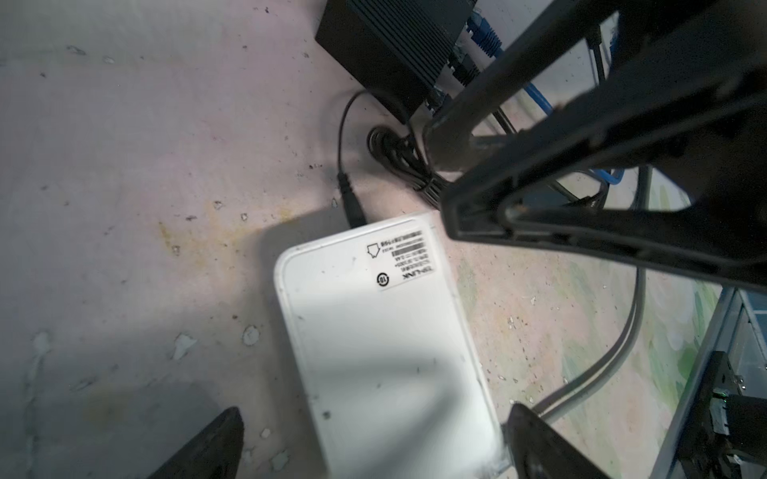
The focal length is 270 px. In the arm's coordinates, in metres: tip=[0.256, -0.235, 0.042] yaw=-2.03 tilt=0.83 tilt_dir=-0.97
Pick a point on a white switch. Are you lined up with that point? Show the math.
White switch: at (390, 344)
Where the gripper would land if it went straight down: (363, 413)
Offset right in the picture ≈ 0.010 m
Offset up in the picture ≈ 0.023 m
Picture right, in the arm's axes = (cos(yaw), sin(yaw)) = (cos(-2.03), sin(-2.03)) = (-0.443, -0.896)
Picture up, in the arm's axes = (-sin(yaw), cos(yaw)) = (0.896, -0.443)
Move = offset right × picture right + offset up × picture up = 0.010 × (-0.443, -0.896) + 0.023 × (0.896, -0.443) = (0.016, -0.019) m
Goal = tip + move = (0.256, -0.235) + (0.016, -0.019) = (0.272, -0.254) m
Length of the move = √(0.016² + (-0.019)²) = 0.025 m
Lined up (within 0.02 m)? 0.025 ≥ 0.02, so no
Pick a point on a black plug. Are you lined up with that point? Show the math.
Black plug: at (352, 210)
Where the gripper would land if it went straight down: (363, 413)
Offset right in the picture ≈ 0.005 m, after correcting for the viewing angle (in raw pixels, the point is left of the landing spot)
Offset up in the picture ≈ 0.084 m
Picture right, in the arm's axes = (cos(yaw), sin(yaw)) = (cos(-2.03), sin(-2.03)) = (-0.443, -0.896)
Picture up, in the arm's axes = (-sin(yaw), cos(yaw)) = (0.896, -0.443)
Move = offset right × picture right + offset up × picture up = 0.005 × (-0.443, -0.896) + 0.084 × (0.896, -0.443) = (0.073, -0.042) m
Goal = tip + move = (0.256, -0.235) + (0.073, -0.042) = (0.329, -0.277) m
Length of the move = √(0.073² + (-0.042)²) = 0.084 m
Lined up (within 0.02 m)? 0.084 ≥ 0.02, so no
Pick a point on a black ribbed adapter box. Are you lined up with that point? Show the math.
Black ribbed adapter box: at (390, 45)
Where the gripper would land if it went straight down: (363, 413)
Offset right in the picture ≈ 0.012 m
Offset up in the picture ≈ 0.160 m
Picture right, in the arm's axes = (cos(yaw), sin(yaw)) = (cos(-2.03), sin(-2.03)) = (-0.443, -0.896)
Picture up, in the arm's axes = (-sin(yaw), cos(yaw)) = (0.896, -0.443)
Move = offset right × picture right + offset up × picture up = 0.012 × (-0.443, -0.896) + 0.160 × (0.896, -0.443) = (0.138, -0.082) m
Goal = tip + move = (0.256, -0.235) + (0.138, -0.082) = (0.394, -0.317) m
Length of the move = √(0.138² + (-0.082)²) = 0.161 m
Lined up (within 0.02 m)? 0.161 ≥ 0.02, so no
